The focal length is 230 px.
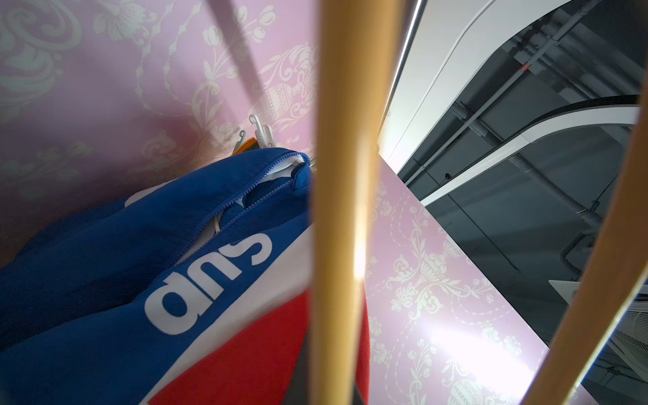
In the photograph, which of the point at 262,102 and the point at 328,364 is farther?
the point at 262,102

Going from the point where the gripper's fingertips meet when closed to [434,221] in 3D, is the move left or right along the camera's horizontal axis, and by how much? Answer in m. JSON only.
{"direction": "right", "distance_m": 0.366}

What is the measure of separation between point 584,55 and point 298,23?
6.105 ft

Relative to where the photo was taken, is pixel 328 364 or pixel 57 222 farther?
pixel 57 222

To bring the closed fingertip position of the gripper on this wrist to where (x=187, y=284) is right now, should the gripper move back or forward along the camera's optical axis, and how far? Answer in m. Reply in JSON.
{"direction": "forward", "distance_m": 0.076}

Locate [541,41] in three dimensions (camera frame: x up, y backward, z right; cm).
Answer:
(89.0, -136.5, 132.4)

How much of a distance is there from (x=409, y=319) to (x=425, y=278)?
122 millimetres

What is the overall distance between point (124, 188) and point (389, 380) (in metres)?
0.743

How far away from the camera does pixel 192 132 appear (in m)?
0.360

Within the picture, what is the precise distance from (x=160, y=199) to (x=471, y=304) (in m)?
0.807

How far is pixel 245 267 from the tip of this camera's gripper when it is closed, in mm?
106

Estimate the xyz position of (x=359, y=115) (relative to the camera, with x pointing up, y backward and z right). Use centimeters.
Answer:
(1.6, -4.6, 0.8)

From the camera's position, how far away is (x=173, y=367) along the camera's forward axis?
13.9 cm

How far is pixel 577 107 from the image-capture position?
3.821ft

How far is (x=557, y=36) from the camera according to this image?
4.189 feet

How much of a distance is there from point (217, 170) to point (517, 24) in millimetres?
1673

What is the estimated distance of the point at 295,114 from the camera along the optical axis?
49.9 centimetres

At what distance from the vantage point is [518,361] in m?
0.633

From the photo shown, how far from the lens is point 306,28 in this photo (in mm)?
352

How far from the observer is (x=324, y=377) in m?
0.067

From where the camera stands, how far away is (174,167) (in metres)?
0.390

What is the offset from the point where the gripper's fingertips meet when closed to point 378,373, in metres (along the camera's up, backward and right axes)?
(-0.402, -0.533, 0.157)

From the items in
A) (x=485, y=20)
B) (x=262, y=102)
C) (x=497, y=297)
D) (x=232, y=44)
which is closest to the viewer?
(x=232, y=44)

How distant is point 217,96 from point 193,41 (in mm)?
82

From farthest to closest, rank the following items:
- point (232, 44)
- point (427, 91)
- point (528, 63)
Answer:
1. point (427, 91)
2. point (528, 63)
3. point (232, 44)

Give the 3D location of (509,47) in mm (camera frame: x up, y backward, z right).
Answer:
(943, -1501, 1247)
